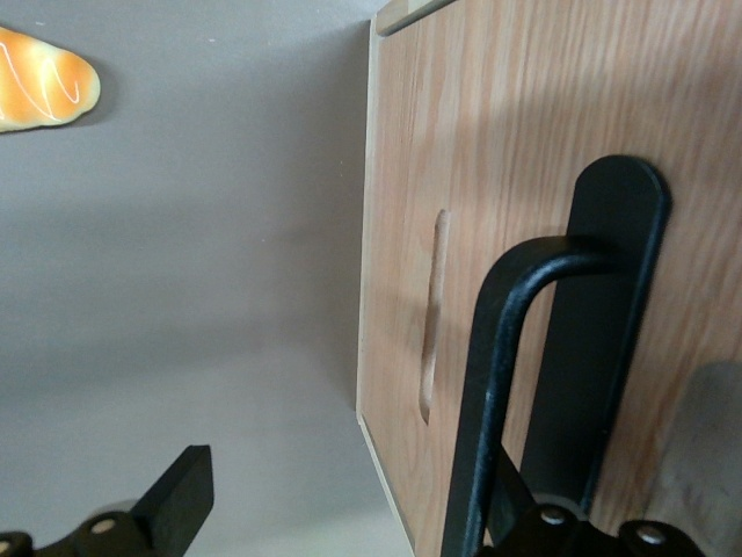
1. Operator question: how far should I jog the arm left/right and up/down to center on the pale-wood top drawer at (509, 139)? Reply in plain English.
The end effector points straight at the pale-wood top drawer at (509, 139) after shifting 62 mm right and 104 mm up.
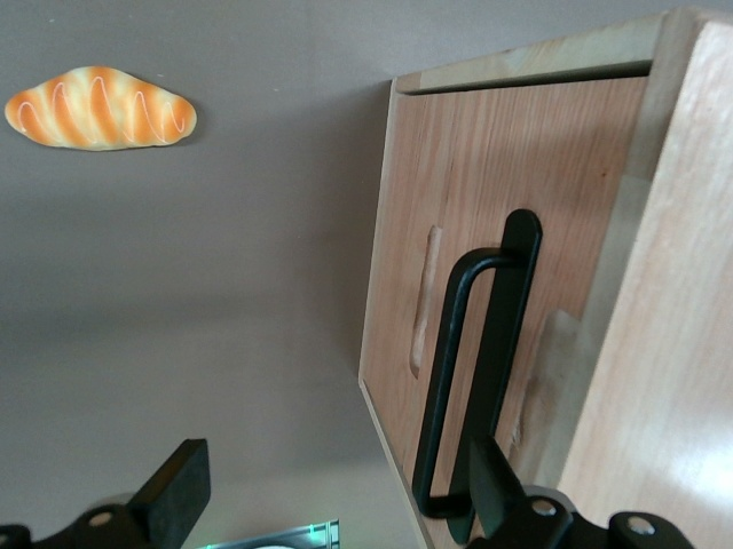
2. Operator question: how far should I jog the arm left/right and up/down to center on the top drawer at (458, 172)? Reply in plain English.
The end effector points straight at the top drawer at (458, 172) after shifting 71 mm right and 101 mm up.
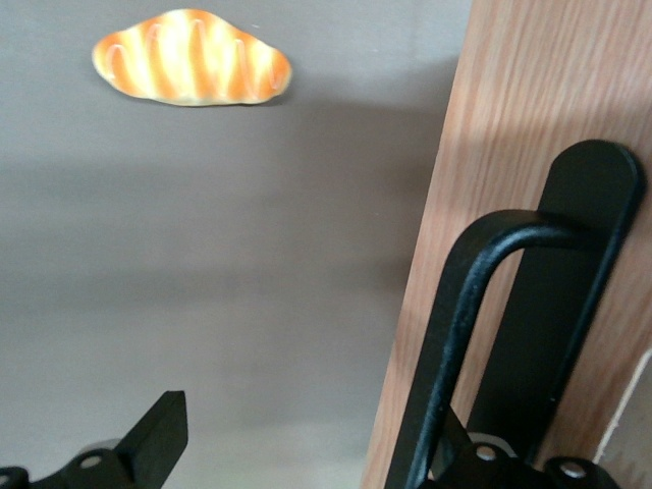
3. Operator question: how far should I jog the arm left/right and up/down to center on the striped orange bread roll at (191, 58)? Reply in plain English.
The end effector points straight at the striped orange bread roll at (191, 58) after shifting 82 mm left and 164 mm up.
